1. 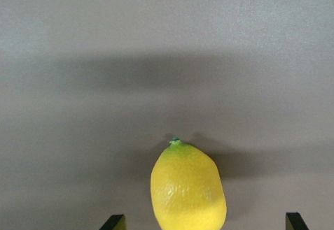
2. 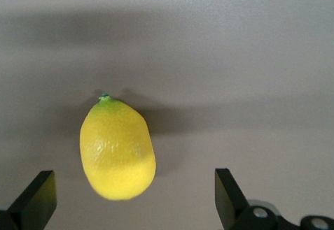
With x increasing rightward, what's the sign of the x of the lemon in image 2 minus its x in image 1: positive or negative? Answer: negative
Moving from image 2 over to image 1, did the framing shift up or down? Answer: up
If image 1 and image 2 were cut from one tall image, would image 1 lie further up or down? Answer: up
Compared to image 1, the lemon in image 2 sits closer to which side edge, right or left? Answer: left
